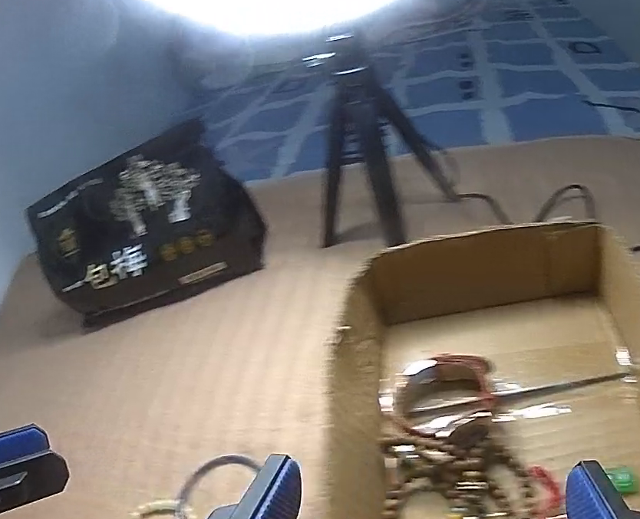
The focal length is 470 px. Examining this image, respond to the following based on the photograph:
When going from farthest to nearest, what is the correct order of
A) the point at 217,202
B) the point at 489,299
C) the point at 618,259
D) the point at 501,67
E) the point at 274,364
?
the point at 501,67
the point at 217,202
the point at 274,364
the point at 489,299
the point at 618,259

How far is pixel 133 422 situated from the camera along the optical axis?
36.1 centimetres

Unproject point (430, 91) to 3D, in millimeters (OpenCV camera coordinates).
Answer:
(163, -273, 708)

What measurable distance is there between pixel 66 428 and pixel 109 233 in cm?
18.9

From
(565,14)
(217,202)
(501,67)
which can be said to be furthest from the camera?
(565,14)

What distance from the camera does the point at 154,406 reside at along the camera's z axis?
365 millimetres

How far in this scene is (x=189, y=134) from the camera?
40.0cm

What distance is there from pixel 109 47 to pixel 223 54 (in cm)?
28.8

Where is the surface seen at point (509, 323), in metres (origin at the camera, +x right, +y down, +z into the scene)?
(0.126, 0.042, 0.296)

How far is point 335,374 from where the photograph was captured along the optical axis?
24.8 cm

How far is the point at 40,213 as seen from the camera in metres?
0.439

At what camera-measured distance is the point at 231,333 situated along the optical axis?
15.64 inches

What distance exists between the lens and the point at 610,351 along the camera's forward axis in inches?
9.79

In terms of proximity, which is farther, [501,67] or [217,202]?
[501,67]

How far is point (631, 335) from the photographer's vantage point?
0.758ft

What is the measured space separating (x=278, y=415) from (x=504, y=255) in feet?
0.617

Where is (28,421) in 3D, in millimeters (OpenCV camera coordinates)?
(-325, 151, 418)

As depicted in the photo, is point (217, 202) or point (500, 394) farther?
point (217, 202)

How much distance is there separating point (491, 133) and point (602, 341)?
1.161 ft

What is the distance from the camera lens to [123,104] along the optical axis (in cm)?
96.7

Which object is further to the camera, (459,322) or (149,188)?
(149,188)

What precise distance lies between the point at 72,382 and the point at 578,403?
0.460 metres

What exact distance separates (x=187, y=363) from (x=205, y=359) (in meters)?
0.019
